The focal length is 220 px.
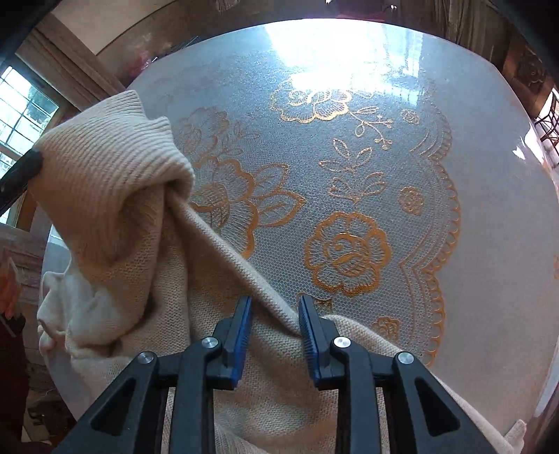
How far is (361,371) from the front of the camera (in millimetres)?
62

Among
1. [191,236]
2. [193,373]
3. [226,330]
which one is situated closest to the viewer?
[193,373]

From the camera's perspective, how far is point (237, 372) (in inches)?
2.80

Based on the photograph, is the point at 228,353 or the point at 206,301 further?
the point at 206,301

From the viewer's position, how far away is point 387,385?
0.063 m

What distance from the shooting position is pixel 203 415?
0.154ft

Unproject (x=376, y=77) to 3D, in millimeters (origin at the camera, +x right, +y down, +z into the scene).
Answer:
(136, -224, 197)

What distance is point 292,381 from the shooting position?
0.339 ft

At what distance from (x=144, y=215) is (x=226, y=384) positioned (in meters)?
0.104

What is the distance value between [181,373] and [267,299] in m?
0.066

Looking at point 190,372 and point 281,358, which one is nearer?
point 190,372

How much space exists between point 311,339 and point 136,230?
0.117 metres

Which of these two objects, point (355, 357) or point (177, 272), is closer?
point (355, 357)

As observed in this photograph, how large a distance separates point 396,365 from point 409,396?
18 millimetres

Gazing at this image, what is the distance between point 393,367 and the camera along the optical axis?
6.4 centimetres

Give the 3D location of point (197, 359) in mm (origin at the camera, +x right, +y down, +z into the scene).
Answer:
(-29, 44, 70)

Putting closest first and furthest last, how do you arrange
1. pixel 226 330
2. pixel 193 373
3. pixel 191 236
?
pixel 193 373 < pixel 226 330 < pixel 191 236

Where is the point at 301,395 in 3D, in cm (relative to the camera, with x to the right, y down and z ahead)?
(1.5, 8.6, 10.1)

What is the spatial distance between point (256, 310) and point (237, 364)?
0.049 metres

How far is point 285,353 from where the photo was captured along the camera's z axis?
0.350ft

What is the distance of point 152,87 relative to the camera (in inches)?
15.05

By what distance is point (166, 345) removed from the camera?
0.378ft
